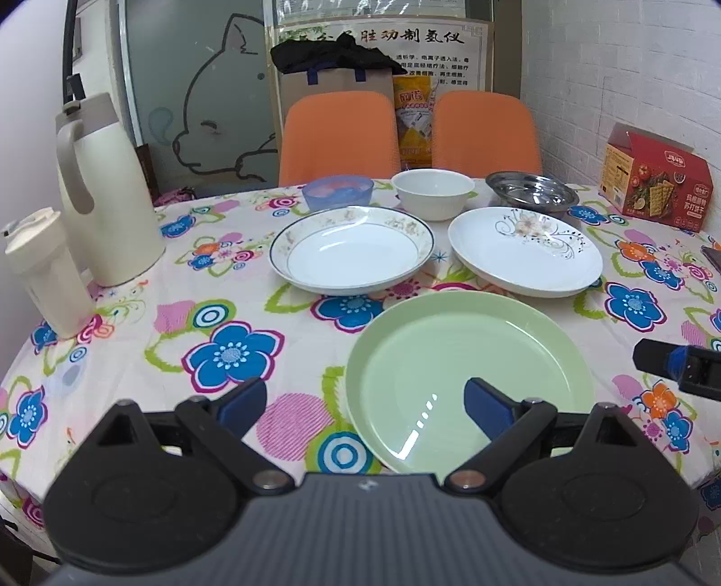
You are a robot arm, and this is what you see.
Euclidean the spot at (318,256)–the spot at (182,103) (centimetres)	147
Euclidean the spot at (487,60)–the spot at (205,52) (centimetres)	125
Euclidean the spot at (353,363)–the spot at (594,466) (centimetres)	19
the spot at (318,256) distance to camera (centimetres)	37
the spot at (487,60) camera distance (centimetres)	111
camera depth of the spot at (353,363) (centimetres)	24
